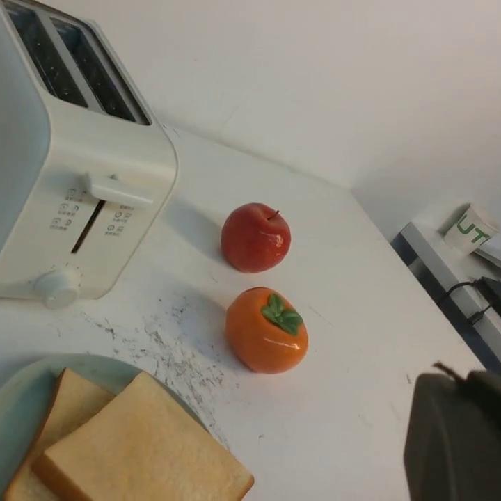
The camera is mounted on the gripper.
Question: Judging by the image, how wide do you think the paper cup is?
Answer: 0.1 m

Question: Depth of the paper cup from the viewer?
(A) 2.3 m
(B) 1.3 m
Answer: B

